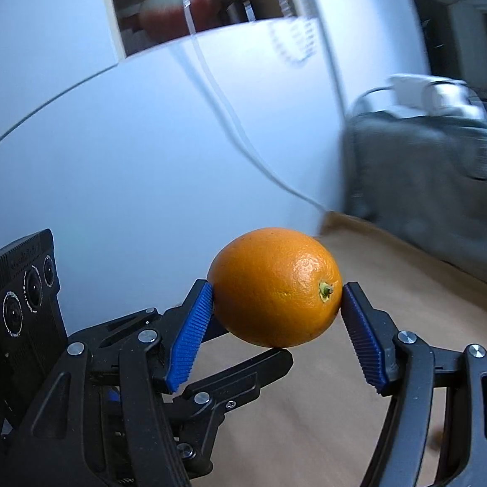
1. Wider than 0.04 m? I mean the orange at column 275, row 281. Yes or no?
yes
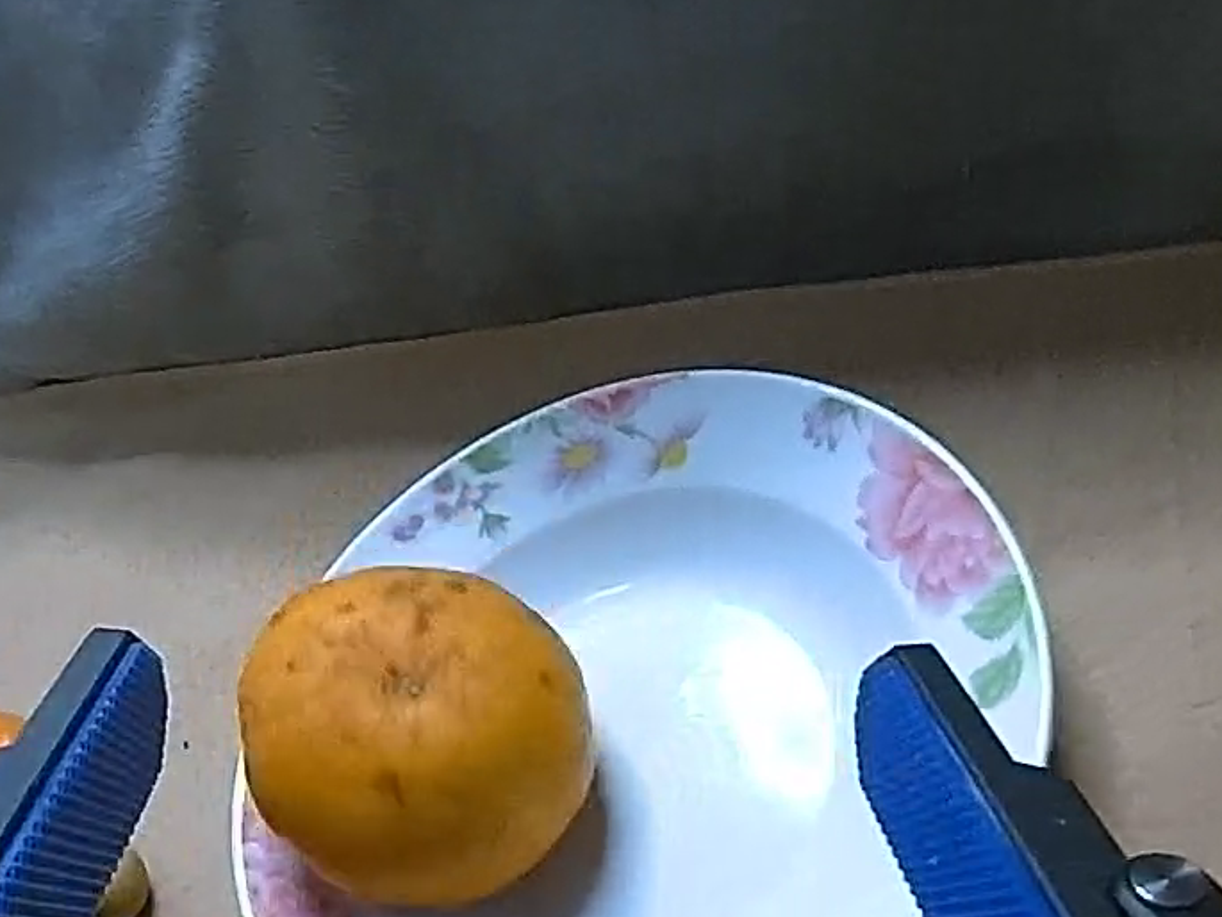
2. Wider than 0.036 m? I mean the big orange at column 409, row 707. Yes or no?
yes
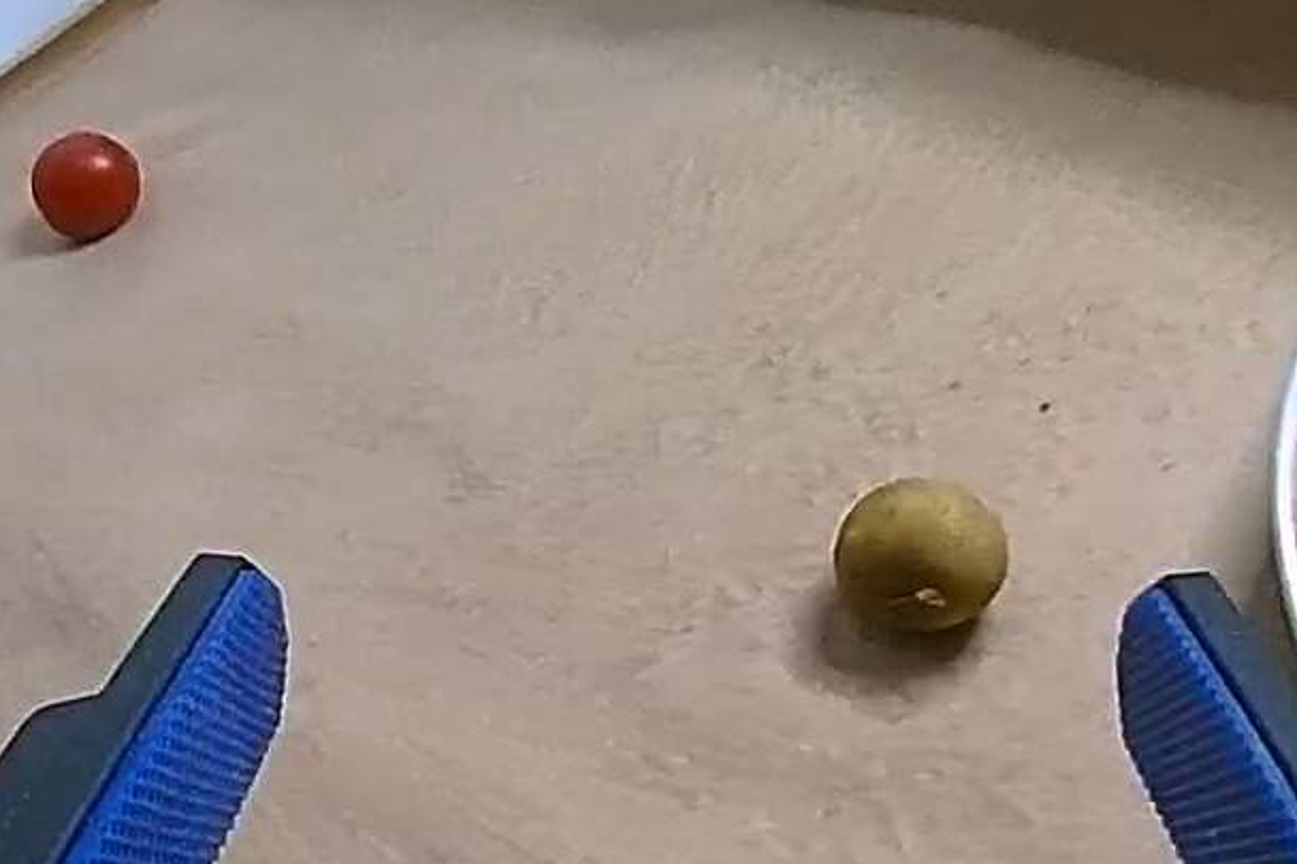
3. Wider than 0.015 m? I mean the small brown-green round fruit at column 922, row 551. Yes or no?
yes
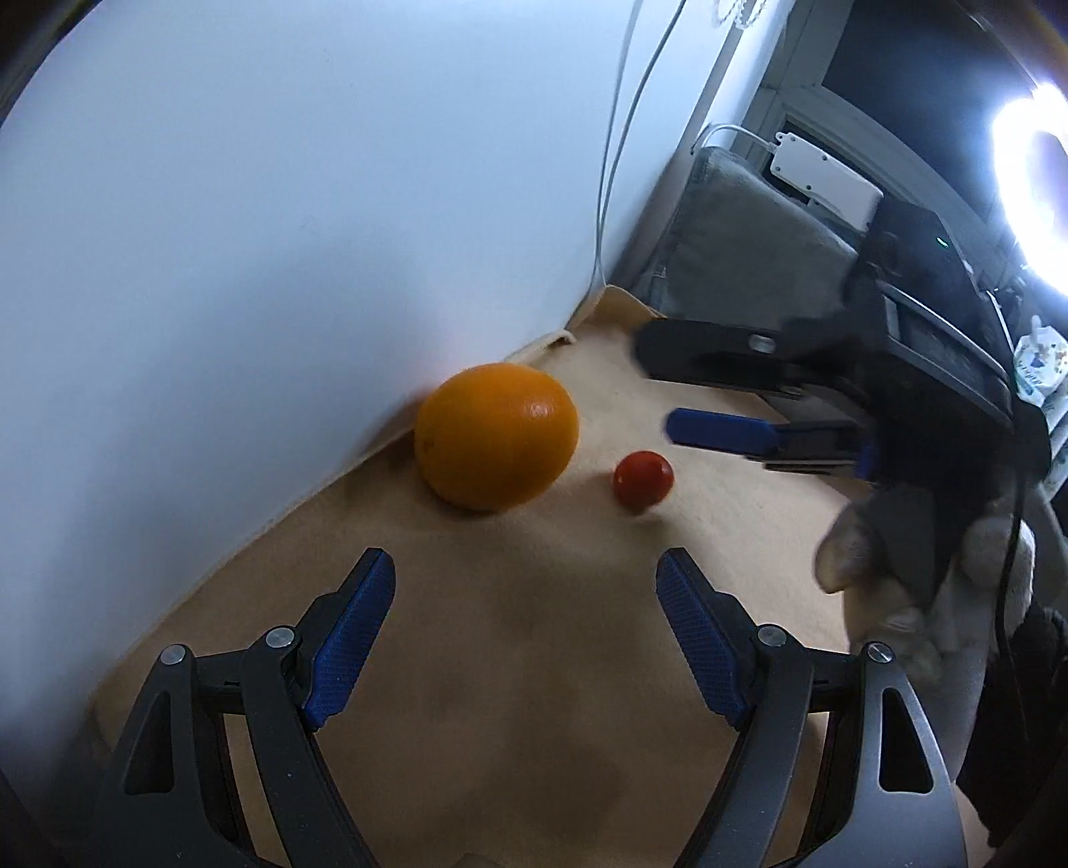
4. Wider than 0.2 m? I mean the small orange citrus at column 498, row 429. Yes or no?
no
